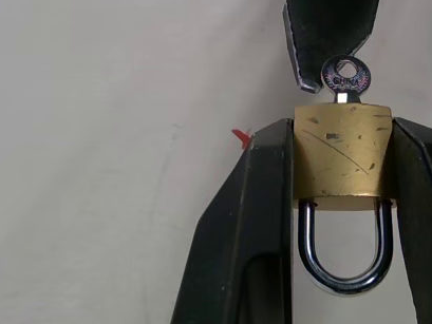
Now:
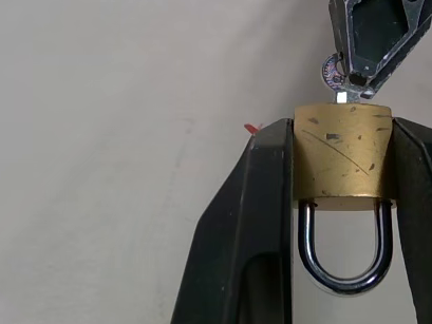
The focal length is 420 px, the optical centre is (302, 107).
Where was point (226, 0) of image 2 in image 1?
[213, 5]
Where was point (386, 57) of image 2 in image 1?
moved
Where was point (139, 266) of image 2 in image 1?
[125, 276]
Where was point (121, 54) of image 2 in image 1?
[106, 60]
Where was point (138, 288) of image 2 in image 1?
[124, 299]
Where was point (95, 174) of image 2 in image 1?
[79, 183]
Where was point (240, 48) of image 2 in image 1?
[227, 53]
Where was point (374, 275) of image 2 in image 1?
on the gripper
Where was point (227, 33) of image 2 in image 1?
[214, 38]
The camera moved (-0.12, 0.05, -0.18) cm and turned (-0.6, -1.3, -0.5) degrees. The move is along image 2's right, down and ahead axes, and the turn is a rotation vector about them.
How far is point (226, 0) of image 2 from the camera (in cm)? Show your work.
In image 1: (213, 5)
Lens distortion: small
Without the rotation = (213, 5) rotated by (0.6, 1.3, 0.5) degrees = (224, 0)
Shift in x = 224 − 226 = -2 px, too small to triangulate
Depth by eye ≈ 26.5 cm
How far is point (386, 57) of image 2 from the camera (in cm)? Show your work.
In image 1: it moved, so can't triangulate
Depth by eye ≈ 9.5 cm
